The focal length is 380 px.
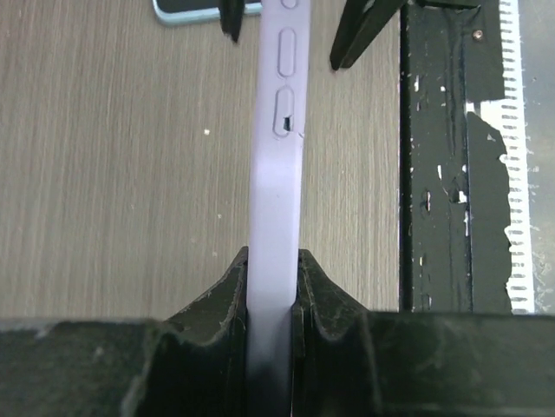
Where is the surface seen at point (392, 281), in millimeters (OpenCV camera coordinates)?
(110, 69, 355)

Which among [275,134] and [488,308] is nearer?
[275,134]

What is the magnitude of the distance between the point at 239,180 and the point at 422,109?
201 mm

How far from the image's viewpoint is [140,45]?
0.361m

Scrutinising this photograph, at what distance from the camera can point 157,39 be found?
0.363 metres

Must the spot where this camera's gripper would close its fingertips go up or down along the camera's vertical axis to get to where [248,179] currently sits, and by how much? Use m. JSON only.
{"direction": "up", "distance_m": 0.046}

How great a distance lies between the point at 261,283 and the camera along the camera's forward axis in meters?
0.087

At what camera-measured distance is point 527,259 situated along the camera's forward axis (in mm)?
368

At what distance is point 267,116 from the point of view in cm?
8.8

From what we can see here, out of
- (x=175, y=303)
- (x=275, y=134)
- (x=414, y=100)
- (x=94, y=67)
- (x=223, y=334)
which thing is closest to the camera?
(x=223, y=334)

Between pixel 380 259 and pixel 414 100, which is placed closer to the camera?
pixel 380 259

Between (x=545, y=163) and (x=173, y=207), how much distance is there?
381 millimetres

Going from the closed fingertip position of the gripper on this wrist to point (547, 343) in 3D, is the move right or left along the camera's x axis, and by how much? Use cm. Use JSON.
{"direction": "right", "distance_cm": 2.5}

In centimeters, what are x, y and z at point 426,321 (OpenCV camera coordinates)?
(1.4, 1.0, 3.5)

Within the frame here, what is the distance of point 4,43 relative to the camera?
34.7 centimetres

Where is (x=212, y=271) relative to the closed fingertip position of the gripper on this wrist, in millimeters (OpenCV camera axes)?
(-57, 38, 190)

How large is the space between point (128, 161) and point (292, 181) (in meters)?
0.295

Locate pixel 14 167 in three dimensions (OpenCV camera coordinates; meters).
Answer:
(-0.233, -0.037, 0.334)

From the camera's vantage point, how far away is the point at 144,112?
1.155 feet

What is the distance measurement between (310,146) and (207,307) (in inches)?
11.57

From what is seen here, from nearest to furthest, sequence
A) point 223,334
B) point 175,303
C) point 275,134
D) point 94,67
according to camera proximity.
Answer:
point 223,334, point 275,134, point 175,303, point 94,67

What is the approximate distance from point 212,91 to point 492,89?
291mm

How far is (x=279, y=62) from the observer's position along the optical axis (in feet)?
0.287

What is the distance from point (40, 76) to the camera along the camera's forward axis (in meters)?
0.346

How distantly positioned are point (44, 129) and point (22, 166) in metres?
0.038

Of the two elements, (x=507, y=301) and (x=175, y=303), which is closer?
(x=175, y=303)

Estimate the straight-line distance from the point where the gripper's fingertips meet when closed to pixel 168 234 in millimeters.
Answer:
213
